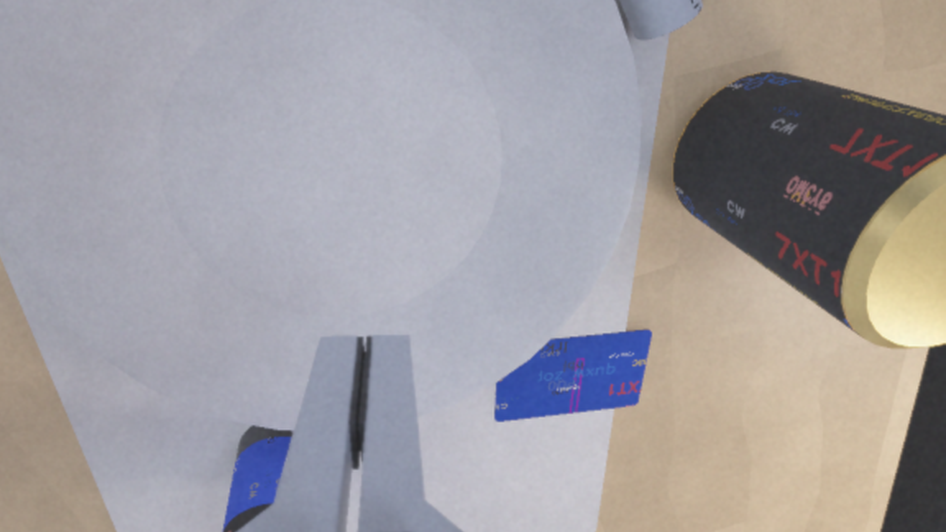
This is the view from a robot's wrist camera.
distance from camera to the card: 32 cm
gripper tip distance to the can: 16 cm
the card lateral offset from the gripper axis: right by 10 cm
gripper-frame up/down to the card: down by 13 cm
